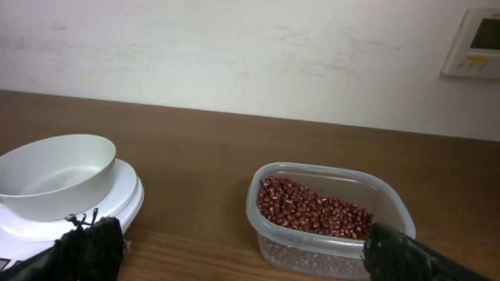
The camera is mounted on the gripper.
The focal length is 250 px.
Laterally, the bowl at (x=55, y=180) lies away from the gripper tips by 24 cm left.
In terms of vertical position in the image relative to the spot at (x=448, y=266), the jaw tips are further up.
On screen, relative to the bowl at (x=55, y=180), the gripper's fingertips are lower.
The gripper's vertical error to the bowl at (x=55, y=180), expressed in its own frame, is 11 cm down.
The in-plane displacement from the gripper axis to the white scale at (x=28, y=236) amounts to 22 cm left and 12 cm down.
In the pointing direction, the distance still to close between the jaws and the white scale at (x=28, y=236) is 11 cm.
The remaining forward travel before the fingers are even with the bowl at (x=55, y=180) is 19 cm.
